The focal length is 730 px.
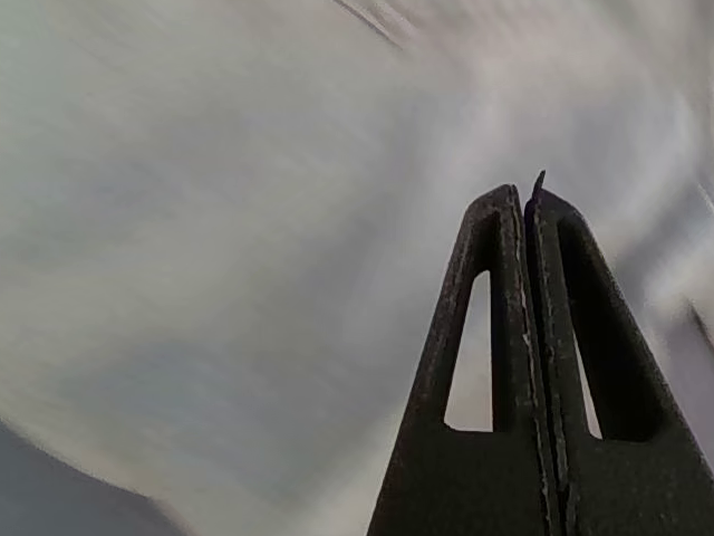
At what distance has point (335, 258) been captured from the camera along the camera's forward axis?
0.868ft

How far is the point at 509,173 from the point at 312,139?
3.39 inches

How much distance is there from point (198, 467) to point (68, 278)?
0.079 meters

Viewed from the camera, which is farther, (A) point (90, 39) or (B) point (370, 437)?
(B) point (370, 437)

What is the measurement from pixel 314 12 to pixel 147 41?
5.4cm

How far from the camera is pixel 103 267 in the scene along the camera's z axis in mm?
239

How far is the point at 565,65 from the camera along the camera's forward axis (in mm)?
294

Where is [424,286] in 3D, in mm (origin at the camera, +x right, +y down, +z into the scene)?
(27, 7, 281)

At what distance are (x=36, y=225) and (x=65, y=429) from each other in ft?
0.214

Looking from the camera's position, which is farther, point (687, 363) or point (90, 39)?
point (687, 363)

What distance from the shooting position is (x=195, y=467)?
0.264 metres

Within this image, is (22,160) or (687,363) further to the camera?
(687,363)

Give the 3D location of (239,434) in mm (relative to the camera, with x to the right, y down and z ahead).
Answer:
(-40, 58, 266)

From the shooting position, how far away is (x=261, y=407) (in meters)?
0.267

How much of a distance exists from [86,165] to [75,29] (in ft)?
0.130

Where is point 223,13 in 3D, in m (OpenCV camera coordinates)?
(-0.041, -0.079, 0.230)

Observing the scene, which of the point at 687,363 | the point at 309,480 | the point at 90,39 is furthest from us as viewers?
the point at 687,363

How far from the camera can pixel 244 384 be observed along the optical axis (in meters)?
0.263

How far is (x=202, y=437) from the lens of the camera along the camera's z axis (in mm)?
262

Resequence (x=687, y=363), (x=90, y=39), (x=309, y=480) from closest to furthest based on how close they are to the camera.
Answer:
(x=90, y=39), (x=309, y=480), (x=687, y=363)

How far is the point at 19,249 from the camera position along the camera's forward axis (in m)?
0.232

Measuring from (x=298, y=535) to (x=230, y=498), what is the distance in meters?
0.030

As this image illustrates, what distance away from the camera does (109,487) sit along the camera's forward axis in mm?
259
